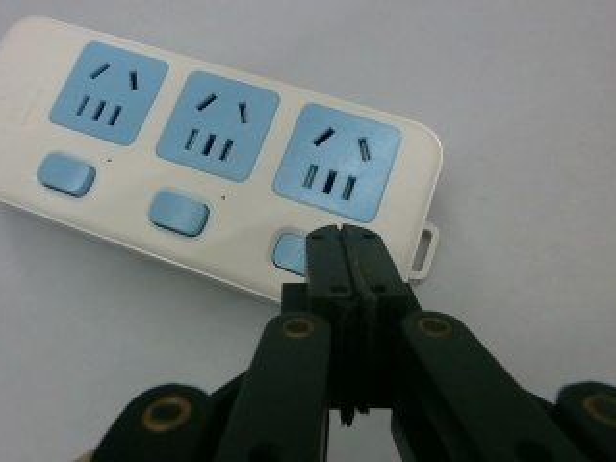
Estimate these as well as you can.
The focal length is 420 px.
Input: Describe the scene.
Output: An off-white power strip with three blue socket panels and matching switches lies on a plain pale surface. A dark gripper with its fingers together reaches in from the bottom, in front of the switch on the right.
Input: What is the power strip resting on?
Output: A plain, light grey surface
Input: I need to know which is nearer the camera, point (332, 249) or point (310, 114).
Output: Point (332, 249)
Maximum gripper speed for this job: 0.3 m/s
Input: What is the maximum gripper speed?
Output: 0.3 m/s
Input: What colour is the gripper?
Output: Black
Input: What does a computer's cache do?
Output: It keeps frequently used data close at hand so it can be accessed faster.
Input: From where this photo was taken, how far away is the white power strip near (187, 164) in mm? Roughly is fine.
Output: 137 millimeters
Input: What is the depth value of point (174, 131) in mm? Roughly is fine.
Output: 140 millimeters
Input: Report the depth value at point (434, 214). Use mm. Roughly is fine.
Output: 159 millimeters
